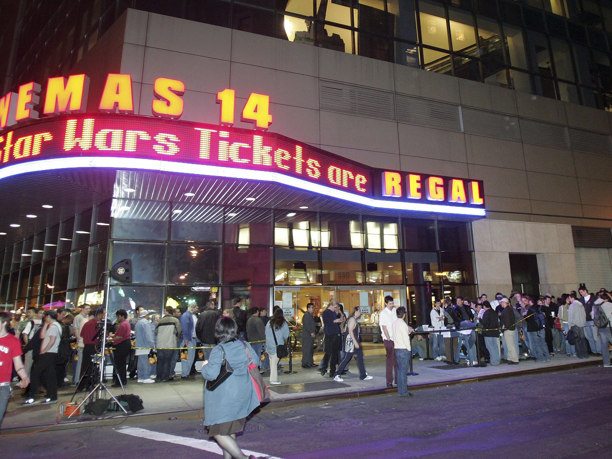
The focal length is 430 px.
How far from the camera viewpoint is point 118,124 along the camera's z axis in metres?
10.5

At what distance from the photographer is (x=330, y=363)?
37.4 ft

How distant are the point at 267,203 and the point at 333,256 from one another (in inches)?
140

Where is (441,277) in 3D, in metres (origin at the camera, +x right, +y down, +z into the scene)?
(5.60, 2.00, 17.82)

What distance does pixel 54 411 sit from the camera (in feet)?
27.3

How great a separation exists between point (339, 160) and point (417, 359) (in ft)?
23.8

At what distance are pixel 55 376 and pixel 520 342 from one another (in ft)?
45.6

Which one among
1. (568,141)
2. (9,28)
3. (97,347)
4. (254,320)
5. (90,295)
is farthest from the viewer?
(9,28)

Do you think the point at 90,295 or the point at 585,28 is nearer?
the point at 90,295

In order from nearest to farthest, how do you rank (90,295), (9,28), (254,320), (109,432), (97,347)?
(109,432)
(97,347)
(254,320)
(90,295)
(9,28)

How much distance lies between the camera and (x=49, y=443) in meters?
6.48

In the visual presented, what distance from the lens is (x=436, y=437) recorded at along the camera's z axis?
6.03m

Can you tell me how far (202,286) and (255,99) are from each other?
628 cm

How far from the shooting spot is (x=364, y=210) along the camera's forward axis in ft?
52.2

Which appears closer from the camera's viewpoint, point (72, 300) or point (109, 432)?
point (109, 432)

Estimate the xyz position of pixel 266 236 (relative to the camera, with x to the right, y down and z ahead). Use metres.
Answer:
(-1.41, 0.23, 15.23)

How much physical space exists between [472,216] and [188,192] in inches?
437

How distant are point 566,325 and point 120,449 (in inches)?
568

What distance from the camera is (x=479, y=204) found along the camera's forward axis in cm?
1707

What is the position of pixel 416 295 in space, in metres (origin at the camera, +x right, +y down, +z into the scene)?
(4.48, 2.66, 17.35)

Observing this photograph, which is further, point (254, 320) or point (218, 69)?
point (218, 69)

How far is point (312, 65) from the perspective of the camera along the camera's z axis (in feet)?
55.8

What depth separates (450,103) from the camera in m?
19.6
